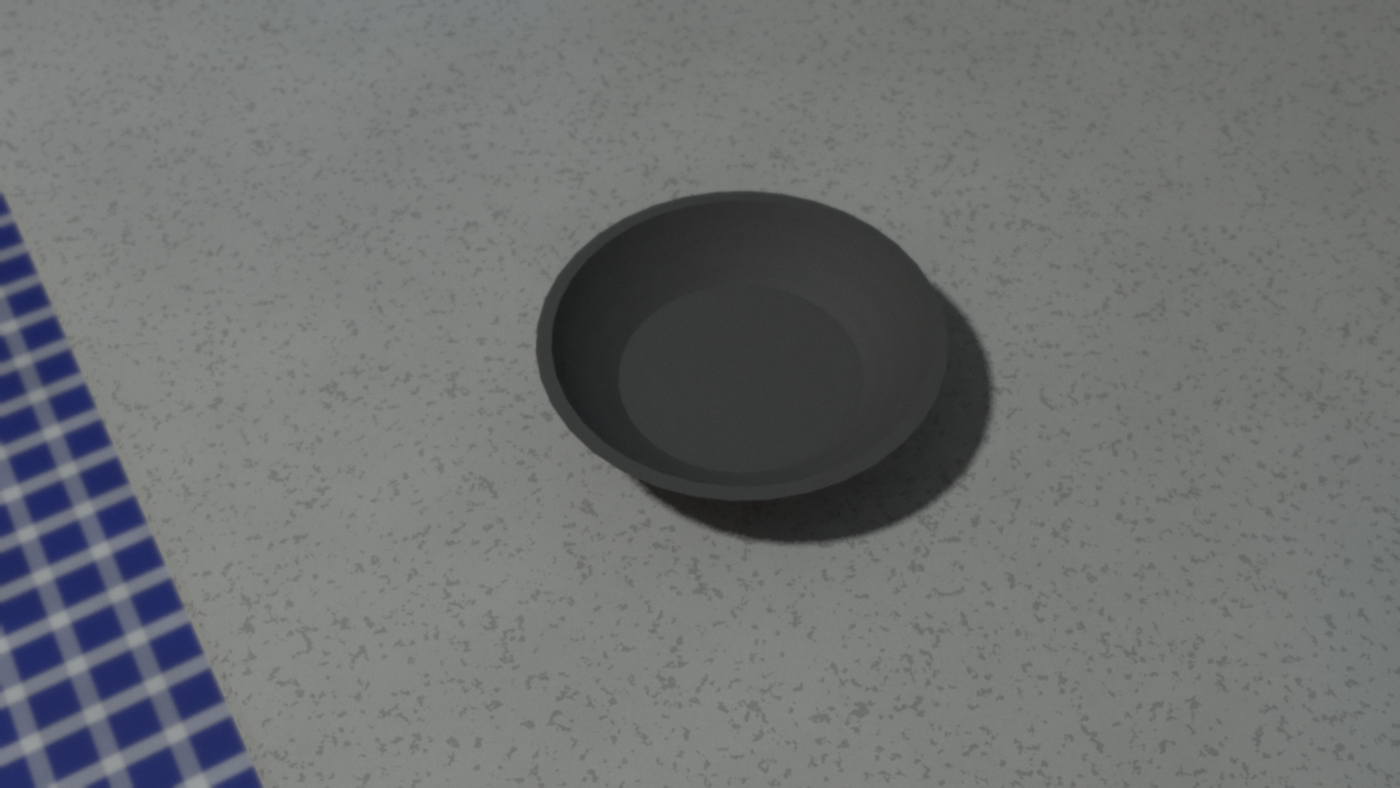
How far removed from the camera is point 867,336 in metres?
0.312

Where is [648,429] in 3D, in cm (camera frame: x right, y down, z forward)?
(-1.0, 0.7, 30.0)

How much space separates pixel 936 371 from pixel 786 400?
3.0 centimetres

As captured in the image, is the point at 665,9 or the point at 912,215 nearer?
the point at 912,215

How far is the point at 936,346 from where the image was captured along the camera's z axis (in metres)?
0.296

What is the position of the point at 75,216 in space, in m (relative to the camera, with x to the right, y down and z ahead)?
(-0.138, -0.039, 0.346)

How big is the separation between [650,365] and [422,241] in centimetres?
6.4

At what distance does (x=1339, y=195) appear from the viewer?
0.344m

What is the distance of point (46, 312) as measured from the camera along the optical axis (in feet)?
4.047

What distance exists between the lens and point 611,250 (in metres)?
0.316

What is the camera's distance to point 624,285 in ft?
1.042

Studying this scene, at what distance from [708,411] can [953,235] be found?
0.243ft

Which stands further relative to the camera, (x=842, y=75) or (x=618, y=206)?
(x=842, y=75)

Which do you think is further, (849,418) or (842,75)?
(842,75)

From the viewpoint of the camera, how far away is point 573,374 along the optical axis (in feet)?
0.983

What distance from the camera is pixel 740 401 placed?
0.304 meters

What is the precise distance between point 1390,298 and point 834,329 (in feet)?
0.383
